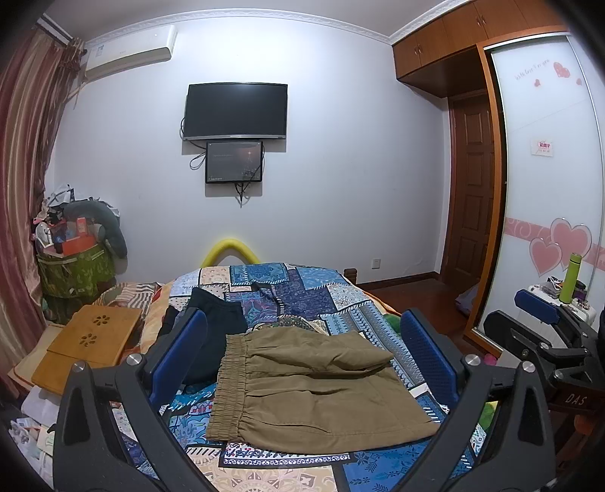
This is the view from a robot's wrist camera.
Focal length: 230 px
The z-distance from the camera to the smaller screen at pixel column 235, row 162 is 1425 mm.
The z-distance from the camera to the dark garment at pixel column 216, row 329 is 594 mm.
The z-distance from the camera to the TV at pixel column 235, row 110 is 1326 mm.
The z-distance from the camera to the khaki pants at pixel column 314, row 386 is 383 mm.
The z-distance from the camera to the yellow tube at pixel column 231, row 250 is 1625 mm.
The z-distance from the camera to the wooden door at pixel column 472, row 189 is 1710 mm.
